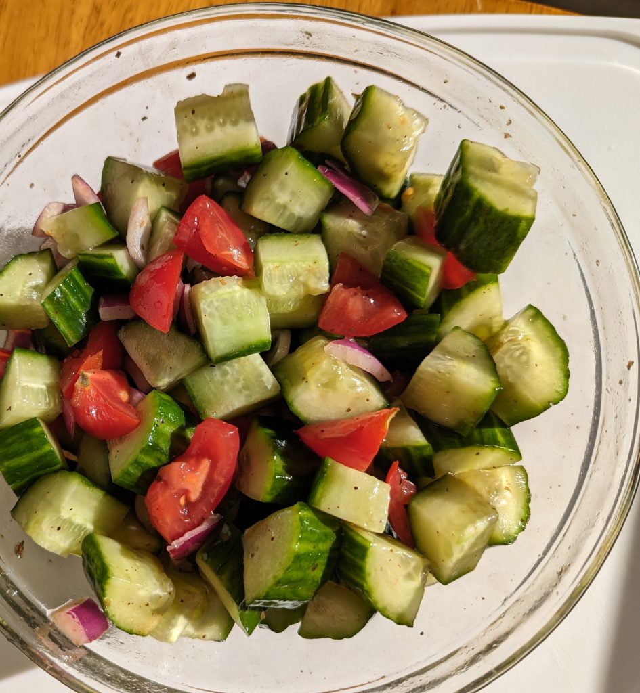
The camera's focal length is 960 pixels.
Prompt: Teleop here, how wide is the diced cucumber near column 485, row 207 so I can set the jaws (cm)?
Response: 2.8cm or so.

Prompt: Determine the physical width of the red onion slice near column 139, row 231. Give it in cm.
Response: I'd estimate 0.7cm.

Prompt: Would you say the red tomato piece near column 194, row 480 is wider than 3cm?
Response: Nope

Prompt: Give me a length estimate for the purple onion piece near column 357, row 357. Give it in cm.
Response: I'd guess 2.1cm.

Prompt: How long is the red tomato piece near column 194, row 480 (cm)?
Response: 3.7cm or so.

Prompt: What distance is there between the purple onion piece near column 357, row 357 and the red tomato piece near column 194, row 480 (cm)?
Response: My estimate is 6.0cm.

